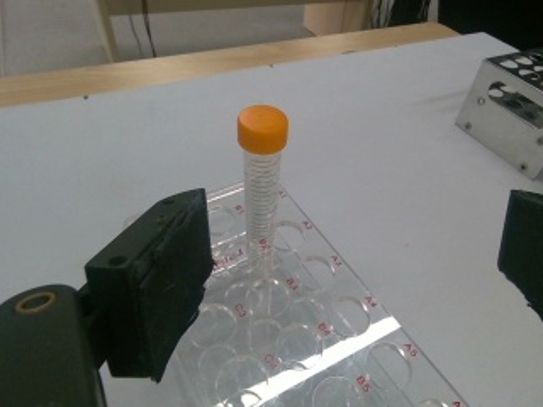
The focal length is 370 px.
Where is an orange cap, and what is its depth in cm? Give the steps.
Position in the image: (260, 119)
Opposite edges: (238, 129), (287, 129)
Apparent span = 287 - 238 = 49 px
Physical span: about 2.0 cm
Depth = focal length * physical span / apparent span = 370 * 2.0 / 49 = 15.1 cm
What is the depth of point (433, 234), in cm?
28.2
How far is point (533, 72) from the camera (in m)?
0.338
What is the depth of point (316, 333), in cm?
14.4
